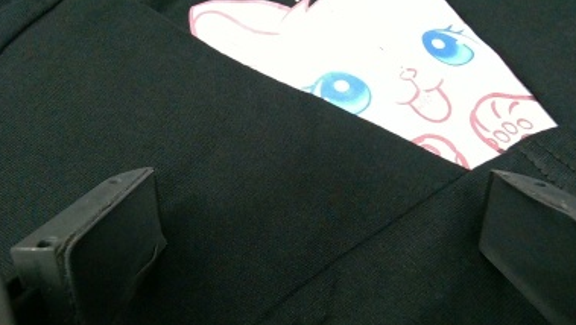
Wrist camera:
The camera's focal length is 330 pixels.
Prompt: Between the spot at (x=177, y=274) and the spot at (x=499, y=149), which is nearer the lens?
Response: spot at (x=177, y=274)

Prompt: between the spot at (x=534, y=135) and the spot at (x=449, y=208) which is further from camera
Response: spot at (x=534, y=135)

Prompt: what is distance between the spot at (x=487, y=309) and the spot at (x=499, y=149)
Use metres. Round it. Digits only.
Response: 0.06

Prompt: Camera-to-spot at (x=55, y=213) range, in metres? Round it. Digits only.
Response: 0.09

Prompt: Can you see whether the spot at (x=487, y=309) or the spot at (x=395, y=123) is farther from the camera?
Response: spot at (x=395, y=123)

